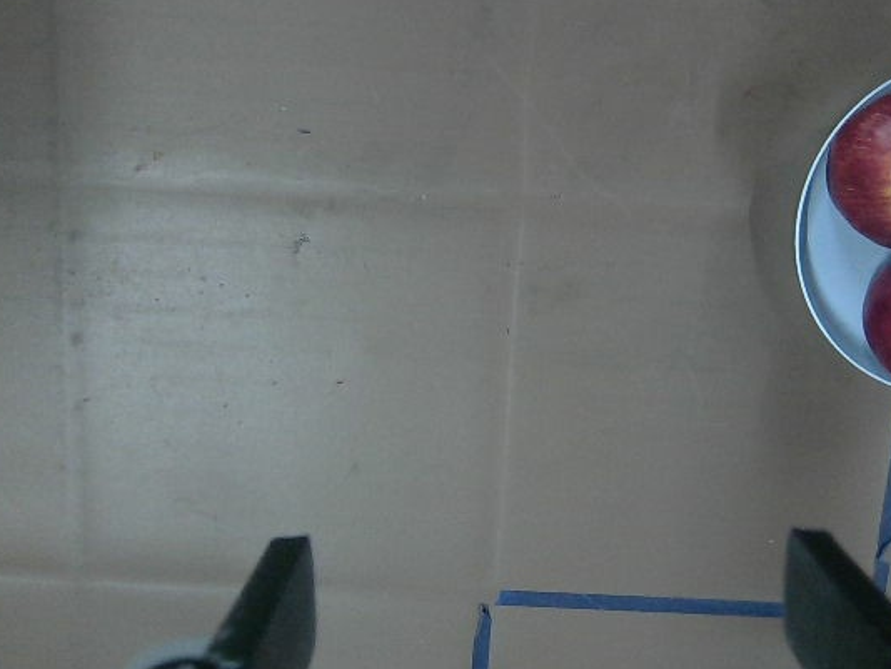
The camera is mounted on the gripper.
* **the plate @ 830,287 gripper-relative location (mm):** right 172, up 23, forward 267
